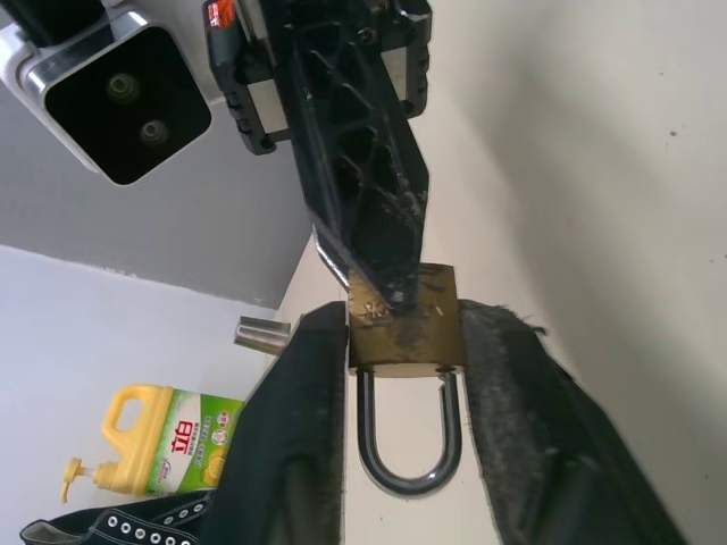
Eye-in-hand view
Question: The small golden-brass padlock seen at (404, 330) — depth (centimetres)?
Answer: 9.9

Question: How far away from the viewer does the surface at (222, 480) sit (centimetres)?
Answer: 6.3

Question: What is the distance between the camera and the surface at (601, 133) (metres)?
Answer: 0.172

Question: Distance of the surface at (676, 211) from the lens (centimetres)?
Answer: 13.4

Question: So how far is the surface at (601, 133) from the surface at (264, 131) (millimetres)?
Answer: 129

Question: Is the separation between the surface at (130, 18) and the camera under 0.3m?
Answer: yes

